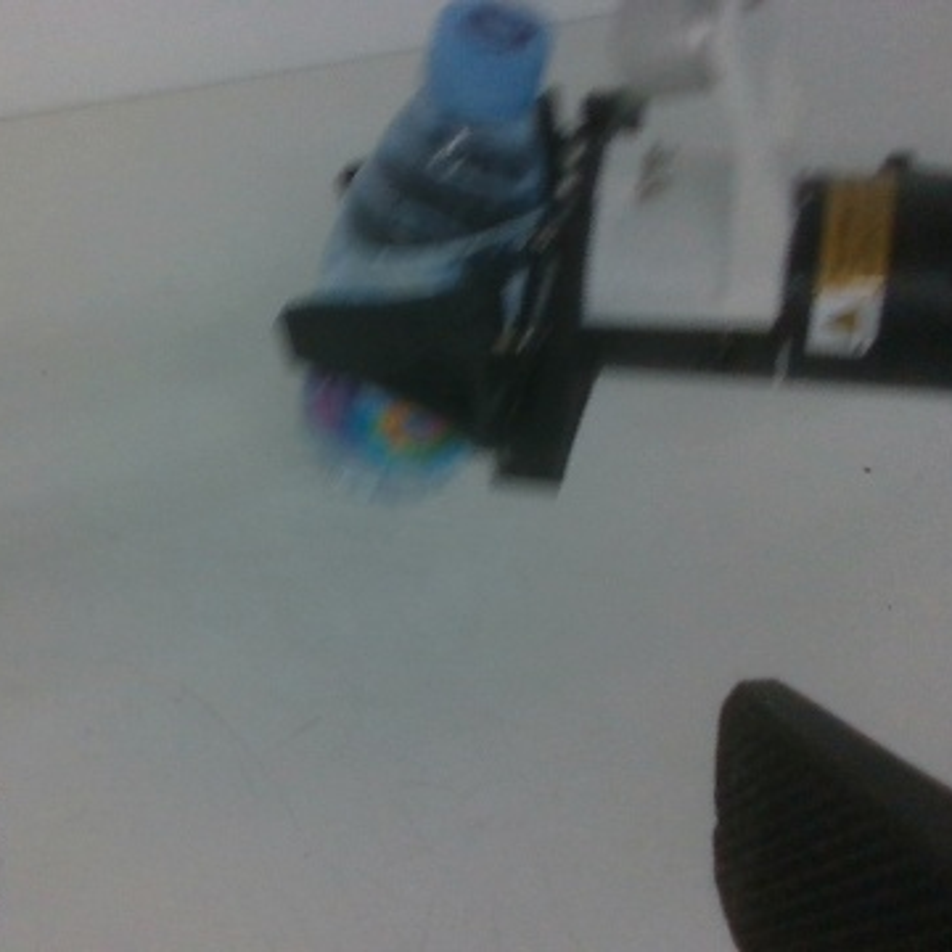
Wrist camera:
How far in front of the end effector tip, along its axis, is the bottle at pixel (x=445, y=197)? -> Looks like 26.3 centimetres.
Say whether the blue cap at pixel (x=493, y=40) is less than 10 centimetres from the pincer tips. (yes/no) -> no
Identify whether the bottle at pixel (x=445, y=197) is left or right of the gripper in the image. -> Pretty sure it's right.
